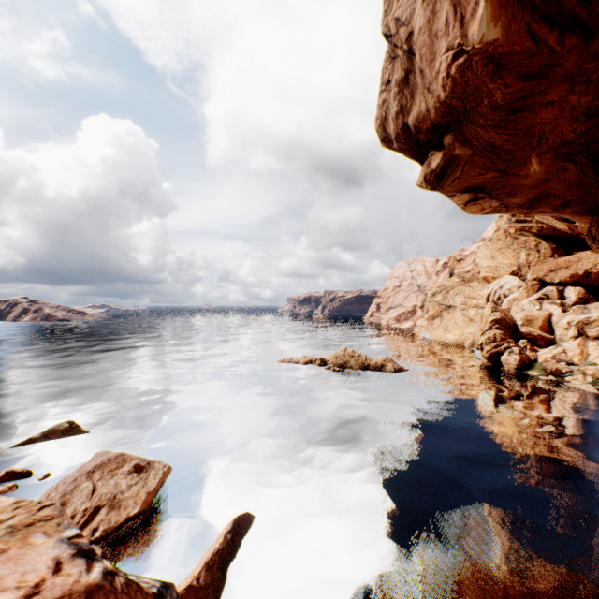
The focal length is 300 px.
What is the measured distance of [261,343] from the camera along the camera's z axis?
61.3 metres

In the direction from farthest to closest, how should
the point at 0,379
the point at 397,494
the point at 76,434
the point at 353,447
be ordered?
the point at 0,379 > the point at 76,434 > the point at 353,447 > the point at 397,494

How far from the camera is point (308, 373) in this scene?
1448 inches

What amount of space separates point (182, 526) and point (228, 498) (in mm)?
2232

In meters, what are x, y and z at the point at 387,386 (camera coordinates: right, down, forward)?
(9.35, 9.15, 31.66)

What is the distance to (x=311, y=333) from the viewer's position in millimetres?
79938

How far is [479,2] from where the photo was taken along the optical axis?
1329 centimetres

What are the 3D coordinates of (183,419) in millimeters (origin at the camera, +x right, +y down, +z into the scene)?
(-8798, 9154, 22797)

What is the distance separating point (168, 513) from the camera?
41.9ft

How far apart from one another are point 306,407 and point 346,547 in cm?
1440

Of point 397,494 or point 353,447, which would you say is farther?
point 353,447

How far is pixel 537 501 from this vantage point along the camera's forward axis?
536 inches

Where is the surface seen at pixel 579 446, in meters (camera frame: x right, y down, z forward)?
(17.42, 9.16, 18.61)

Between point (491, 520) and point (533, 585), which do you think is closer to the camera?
point (533, 585)

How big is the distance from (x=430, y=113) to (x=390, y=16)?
8.68 metres

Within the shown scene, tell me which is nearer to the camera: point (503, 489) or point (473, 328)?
point (503, 489)

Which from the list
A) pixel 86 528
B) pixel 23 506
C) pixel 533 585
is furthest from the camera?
pixel 86 528

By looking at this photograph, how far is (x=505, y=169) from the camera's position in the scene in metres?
18.7

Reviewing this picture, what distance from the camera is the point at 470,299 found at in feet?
234

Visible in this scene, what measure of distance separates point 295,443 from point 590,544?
13.6 meters

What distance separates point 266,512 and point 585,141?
82.2 feet

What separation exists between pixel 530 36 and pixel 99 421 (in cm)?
3349

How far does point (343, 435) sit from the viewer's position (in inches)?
792
